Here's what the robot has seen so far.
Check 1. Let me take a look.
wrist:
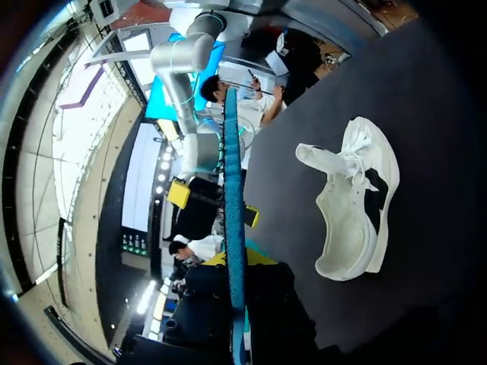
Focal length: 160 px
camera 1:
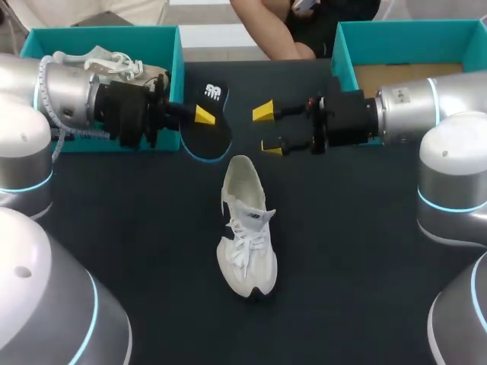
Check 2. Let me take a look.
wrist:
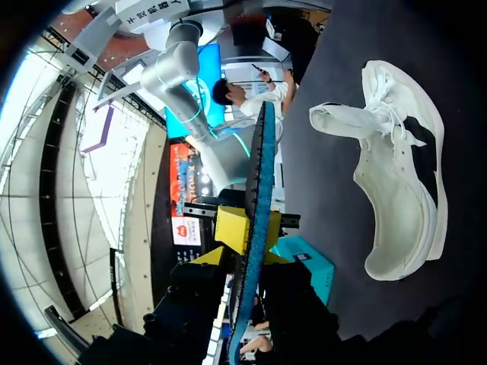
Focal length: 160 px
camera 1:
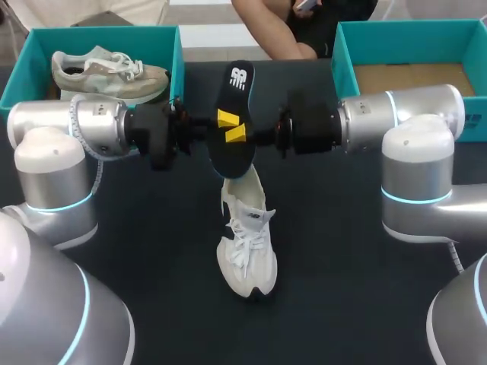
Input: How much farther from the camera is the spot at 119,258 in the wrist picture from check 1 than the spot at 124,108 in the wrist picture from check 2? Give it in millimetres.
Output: 931
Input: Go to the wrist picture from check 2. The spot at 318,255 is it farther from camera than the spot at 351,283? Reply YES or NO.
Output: YES
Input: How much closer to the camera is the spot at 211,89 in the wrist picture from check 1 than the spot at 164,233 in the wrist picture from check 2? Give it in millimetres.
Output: 4364
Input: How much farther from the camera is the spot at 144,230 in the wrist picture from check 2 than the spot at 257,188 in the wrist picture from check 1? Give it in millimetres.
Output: 3988
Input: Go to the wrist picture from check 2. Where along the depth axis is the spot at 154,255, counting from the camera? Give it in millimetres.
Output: 4986
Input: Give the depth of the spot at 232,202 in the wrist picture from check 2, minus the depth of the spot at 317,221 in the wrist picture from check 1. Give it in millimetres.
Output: -187
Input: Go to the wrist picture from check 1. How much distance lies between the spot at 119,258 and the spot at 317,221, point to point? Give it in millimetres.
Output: 7136
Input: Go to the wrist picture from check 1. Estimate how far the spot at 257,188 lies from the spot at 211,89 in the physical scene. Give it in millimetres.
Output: 917
